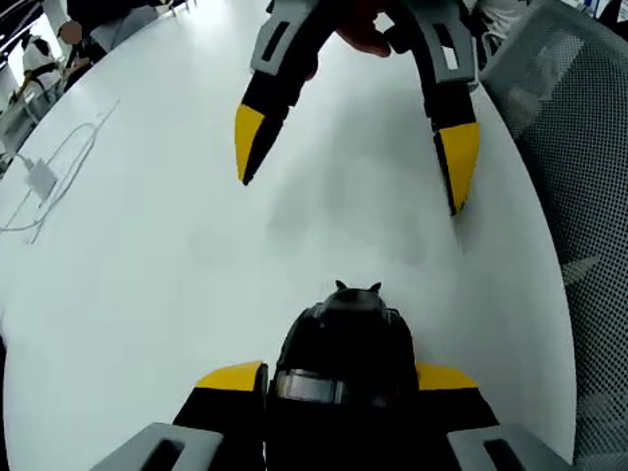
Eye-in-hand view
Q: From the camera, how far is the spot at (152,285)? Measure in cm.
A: About 19.5 cm from the camera.
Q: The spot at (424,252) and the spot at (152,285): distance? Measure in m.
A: Just about 0.204 m.
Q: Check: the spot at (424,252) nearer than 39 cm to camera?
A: Yep.
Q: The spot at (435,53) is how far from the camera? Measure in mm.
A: It's 113 mm away.
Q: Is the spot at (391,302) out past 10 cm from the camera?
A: Yep.
